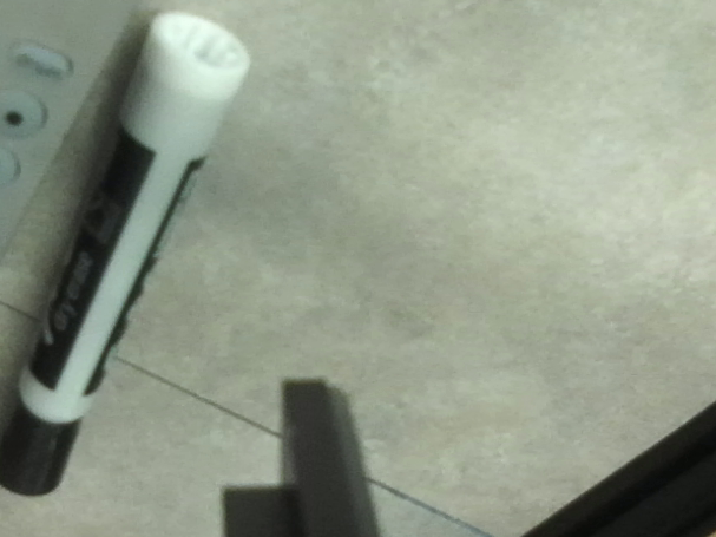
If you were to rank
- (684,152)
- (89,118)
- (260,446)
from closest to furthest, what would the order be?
(89,118) < (684,152) < (260,446)

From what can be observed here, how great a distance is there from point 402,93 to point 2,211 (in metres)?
0.079

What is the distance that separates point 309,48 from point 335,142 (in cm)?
2.2

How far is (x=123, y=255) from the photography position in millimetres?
242

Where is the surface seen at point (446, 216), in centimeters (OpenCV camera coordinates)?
(1.8, -1.0, 27.1)

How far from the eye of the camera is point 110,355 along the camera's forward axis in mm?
261

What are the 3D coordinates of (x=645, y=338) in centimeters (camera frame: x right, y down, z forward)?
(6.7, 1.7, 30.4)

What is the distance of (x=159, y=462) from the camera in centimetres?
30.8

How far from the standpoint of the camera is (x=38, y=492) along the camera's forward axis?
0.286 meters

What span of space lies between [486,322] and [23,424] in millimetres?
107

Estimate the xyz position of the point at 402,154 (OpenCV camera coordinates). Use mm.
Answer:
(8, -22, 259)

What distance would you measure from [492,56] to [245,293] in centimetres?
7.2

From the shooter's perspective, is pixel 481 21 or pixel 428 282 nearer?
pixel 481 21

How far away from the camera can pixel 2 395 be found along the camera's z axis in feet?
0.934

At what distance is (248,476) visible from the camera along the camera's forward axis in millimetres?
317

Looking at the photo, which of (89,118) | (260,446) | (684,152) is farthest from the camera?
(260,446)

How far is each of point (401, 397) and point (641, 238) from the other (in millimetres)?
66

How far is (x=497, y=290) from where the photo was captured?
287mm

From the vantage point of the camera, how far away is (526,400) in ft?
1.024

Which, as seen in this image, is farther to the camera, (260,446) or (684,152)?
(260,446)

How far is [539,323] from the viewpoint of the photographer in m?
0.295

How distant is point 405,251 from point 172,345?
0.056 m

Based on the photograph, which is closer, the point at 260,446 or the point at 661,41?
the point at 661,41
